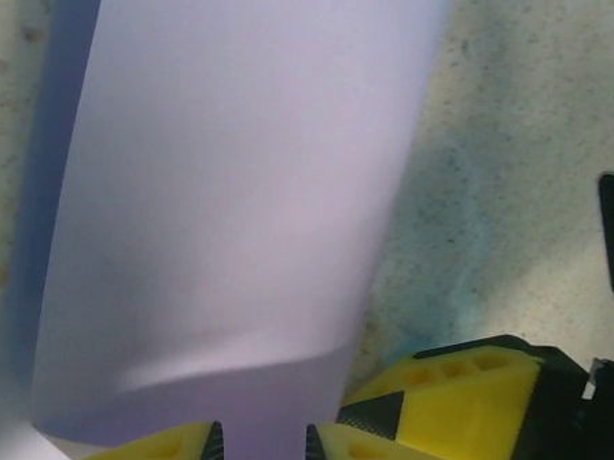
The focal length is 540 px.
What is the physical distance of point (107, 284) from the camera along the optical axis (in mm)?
95

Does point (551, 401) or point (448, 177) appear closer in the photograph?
point (551, 401)

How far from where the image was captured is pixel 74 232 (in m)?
0.091

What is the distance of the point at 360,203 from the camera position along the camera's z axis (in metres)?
0.144

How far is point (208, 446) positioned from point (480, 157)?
16.8 centimetres

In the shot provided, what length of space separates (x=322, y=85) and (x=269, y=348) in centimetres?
6.3

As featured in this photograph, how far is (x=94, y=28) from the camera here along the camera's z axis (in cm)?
8.9

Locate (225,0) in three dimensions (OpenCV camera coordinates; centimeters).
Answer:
(-1.6, -4.6, 10.8)

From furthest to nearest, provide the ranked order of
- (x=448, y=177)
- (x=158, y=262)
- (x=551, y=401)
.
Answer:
(x=448, y=177), (x=551, y=401), (x=158, y=262)

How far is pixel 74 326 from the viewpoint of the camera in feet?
0.304

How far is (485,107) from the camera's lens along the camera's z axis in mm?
208

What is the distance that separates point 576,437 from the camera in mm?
171

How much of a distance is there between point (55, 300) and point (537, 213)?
0.243 m

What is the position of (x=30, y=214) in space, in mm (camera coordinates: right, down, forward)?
(-47, -3, 86)

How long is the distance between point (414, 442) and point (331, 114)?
10.2 centimetres

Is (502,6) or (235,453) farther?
(502,6)

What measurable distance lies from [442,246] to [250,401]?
108 mm

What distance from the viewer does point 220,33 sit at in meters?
0.107

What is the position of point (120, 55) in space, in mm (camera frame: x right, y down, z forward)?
(-33, -31, 94)

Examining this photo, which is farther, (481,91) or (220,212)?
(481,91)

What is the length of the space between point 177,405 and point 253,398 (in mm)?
20

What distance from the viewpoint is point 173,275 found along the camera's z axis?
10.3cm

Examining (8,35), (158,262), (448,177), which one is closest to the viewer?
(8,35)
